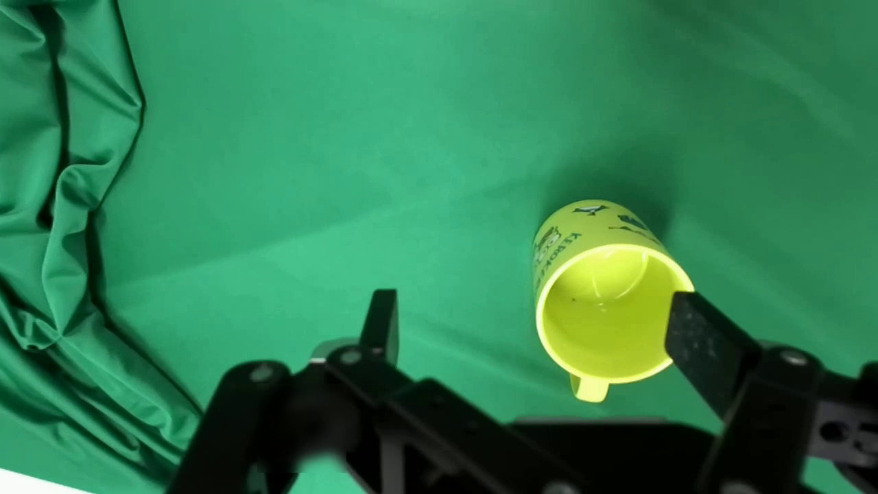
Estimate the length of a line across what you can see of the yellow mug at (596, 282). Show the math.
Actual span ≈ 12.1 cm
Edge pixels: (552, 213), (655, 373)
Span in pixels = √((655 − 552)² + (373 − 213)²) = 190 px
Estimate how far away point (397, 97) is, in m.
0.344
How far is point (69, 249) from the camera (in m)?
0.392
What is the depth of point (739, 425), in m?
0.086
